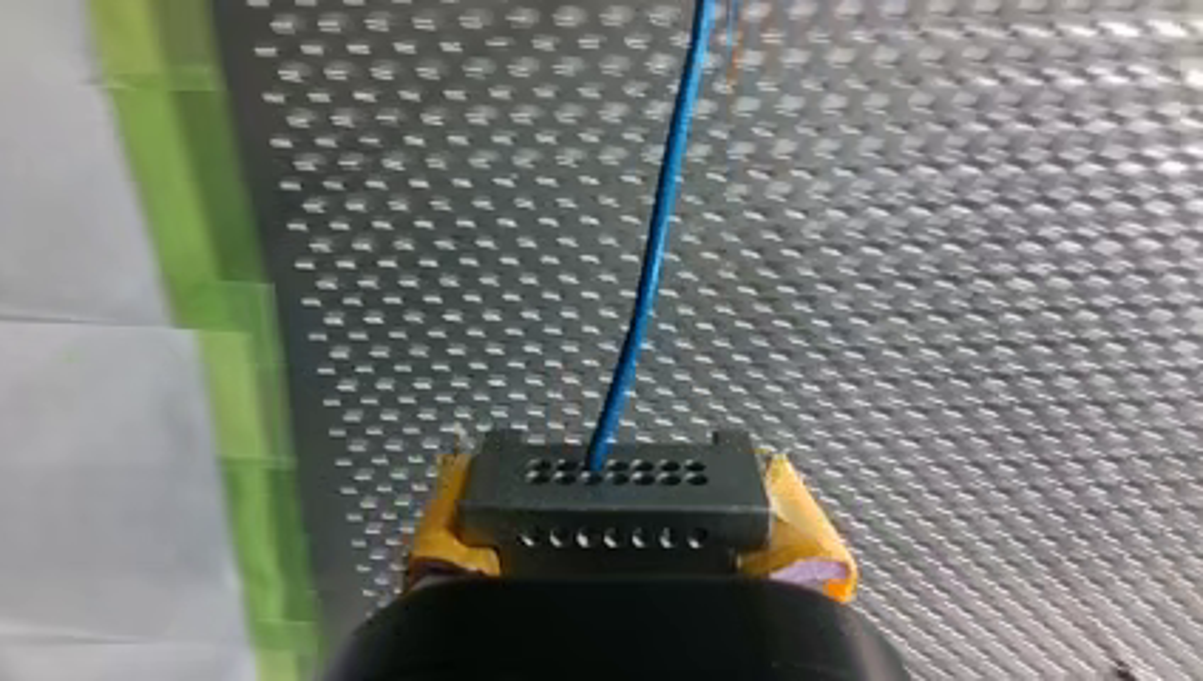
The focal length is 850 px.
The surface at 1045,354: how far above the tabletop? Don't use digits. zero millimetres
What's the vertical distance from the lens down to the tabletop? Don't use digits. three hundred eighty-nine millimetres
